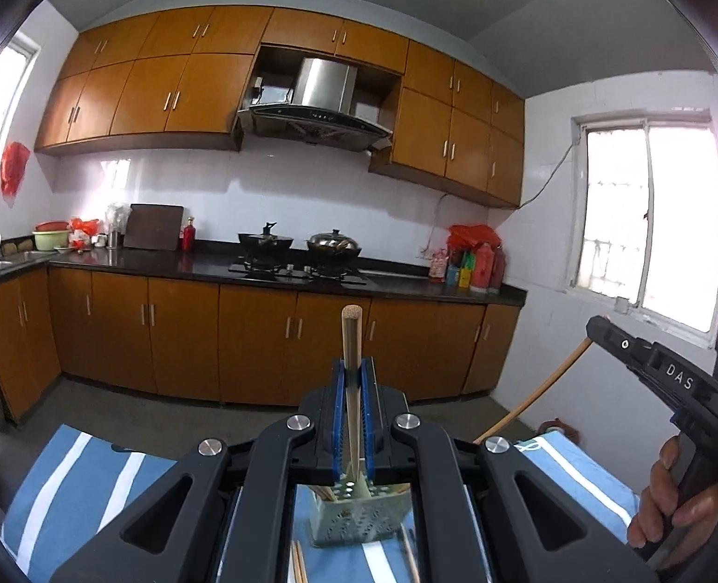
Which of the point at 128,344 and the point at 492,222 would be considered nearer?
the point at 128,344

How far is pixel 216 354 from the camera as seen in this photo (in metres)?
1.270

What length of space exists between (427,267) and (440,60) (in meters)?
1.561

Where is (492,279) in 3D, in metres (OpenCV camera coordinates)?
(0.977, -0.087, 1.932)

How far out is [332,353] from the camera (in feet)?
4.772

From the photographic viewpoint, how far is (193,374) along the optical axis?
1254 mm

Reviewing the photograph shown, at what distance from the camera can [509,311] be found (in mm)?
1782

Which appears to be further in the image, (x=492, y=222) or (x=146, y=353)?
(x=492, y=222)

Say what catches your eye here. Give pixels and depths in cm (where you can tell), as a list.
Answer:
- dark counter (401, 280)
- green perforated utensil holder (360, 526): 27.8 cm
- wooden chopstick (353, 338)

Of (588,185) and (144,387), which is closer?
(144,387)

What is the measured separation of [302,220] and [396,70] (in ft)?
3.813

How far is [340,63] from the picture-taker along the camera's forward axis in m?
1.316

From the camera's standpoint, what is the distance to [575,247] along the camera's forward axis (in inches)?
57.62

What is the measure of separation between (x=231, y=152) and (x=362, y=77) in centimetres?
98.0

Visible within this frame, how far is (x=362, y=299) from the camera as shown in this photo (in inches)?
56.39

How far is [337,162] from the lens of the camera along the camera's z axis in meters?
1.774

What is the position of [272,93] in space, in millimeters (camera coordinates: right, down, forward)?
(-565, -1312, 1504)

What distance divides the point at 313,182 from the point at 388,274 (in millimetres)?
804
